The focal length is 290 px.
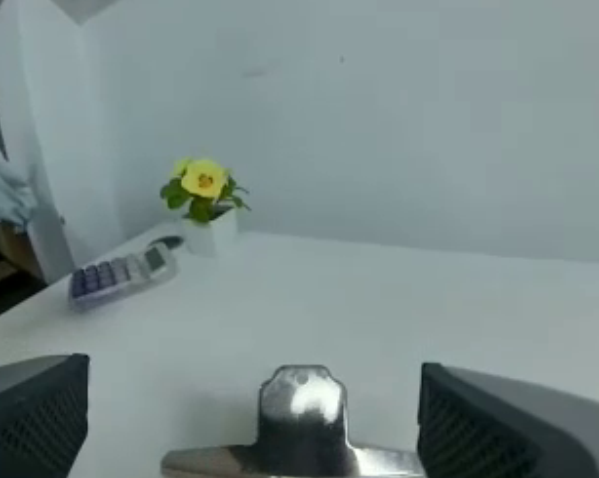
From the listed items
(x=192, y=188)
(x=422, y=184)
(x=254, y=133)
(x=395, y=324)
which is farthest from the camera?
(x=254, y=133)

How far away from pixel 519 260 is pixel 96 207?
104.3cm

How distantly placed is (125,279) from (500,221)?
59.9 cm

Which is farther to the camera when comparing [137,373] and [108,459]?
[137,373]

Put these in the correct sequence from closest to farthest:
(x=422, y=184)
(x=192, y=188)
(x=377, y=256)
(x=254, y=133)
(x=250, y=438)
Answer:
(x=250, y=438) → (x=192, y=188) → (x=377, y=256) → (x=422, y=184) → (x=254, y=133)

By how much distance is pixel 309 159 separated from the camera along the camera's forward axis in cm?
55.9

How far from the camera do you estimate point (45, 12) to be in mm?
503

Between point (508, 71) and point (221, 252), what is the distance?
53.0 centimetres

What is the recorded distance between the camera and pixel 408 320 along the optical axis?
0.299 m

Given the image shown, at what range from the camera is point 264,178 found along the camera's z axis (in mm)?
613

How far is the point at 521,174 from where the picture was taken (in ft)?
1.425

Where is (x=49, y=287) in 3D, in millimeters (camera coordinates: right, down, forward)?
(-382, 83, 357)

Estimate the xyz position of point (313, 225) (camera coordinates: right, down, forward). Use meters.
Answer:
(0.029, -0.028, 0.615)

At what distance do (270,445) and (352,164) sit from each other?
1.537ft

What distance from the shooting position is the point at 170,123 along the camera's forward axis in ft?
2.108

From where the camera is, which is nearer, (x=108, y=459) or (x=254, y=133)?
(x=108, y=459)

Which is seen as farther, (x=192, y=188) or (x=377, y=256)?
(x=377, y=256)

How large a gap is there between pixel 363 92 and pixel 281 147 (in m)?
0.188

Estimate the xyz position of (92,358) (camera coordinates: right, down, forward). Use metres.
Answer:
(-0.210, 0.129, 0.250)

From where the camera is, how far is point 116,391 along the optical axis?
8.64 inches

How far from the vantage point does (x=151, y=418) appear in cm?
20.1

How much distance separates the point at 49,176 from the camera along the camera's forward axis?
63.6cm

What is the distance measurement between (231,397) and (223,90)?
56.6 centimetres
